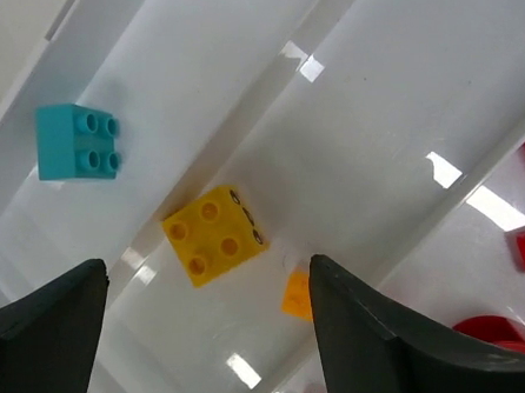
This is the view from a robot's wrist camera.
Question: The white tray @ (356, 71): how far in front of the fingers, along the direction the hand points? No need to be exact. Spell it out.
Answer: seventy-seven millimetres

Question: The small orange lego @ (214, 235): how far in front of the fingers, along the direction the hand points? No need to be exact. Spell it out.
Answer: twenty-nine millimetres

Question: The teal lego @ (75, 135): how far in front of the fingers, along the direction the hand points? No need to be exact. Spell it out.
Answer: sixty-seven millimetres

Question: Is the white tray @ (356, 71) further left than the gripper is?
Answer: no

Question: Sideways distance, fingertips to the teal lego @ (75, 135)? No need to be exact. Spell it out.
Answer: fifty-six millimetres left

